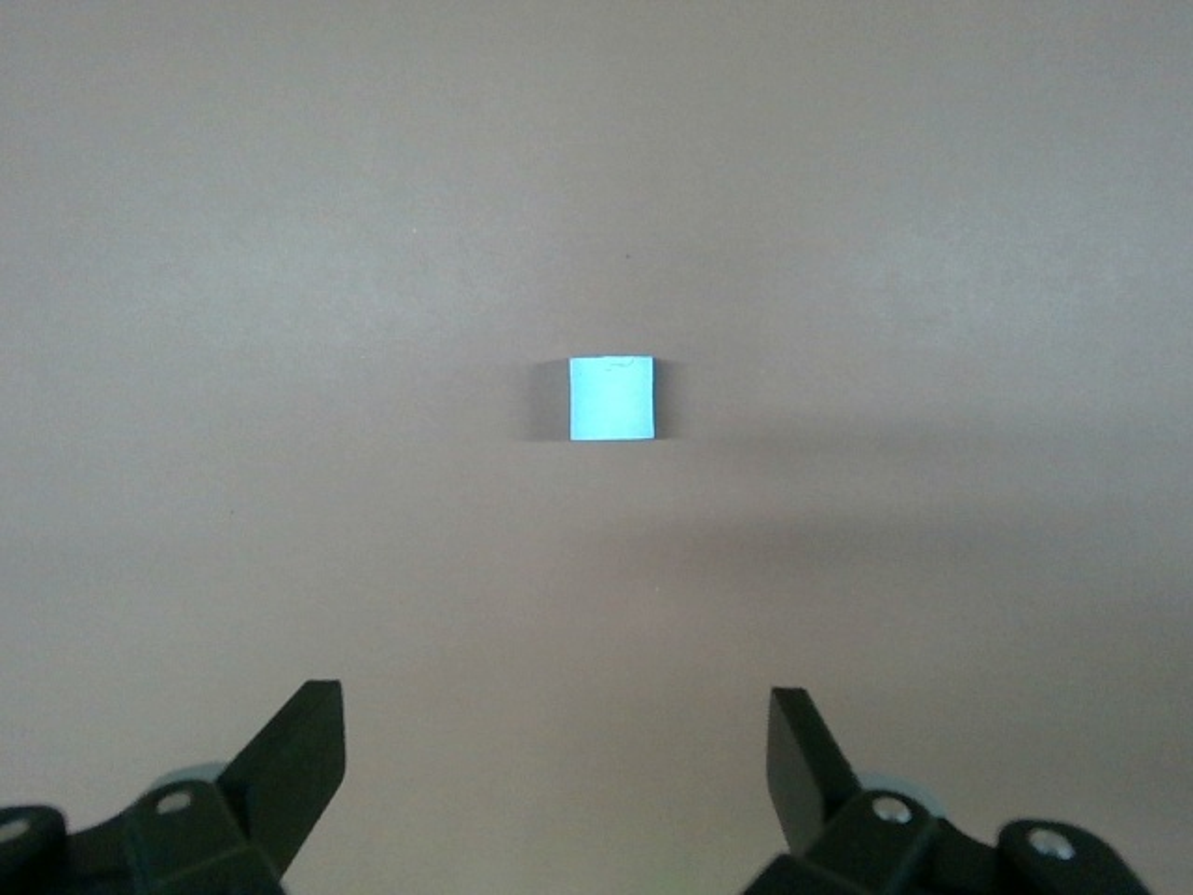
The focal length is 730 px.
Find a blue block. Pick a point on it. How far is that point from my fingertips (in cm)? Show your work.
Where the fingertips would meet: pixel (557, 728), depth ≈ 16.4 cm
Blue block: pixel (610, 386), depth ≈ 52.7 cm
Forward = object depth - fingertip depth = 52.7 - 16.4 = 36.3 cm
Right of the fingertips ≈ 1.6 cm
Down from the fingertips ≈ -11.2 cm
Straight-line distance = sqrt(forward^2 + right^2 + down^2) = sqrt(36.3^2 + 1.6^2 + (-11.2)^2) = 38.0 cm
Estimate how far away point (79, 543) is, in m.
0.583
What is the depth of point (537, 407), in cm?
58.2
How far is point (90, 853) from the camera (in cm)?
10.0
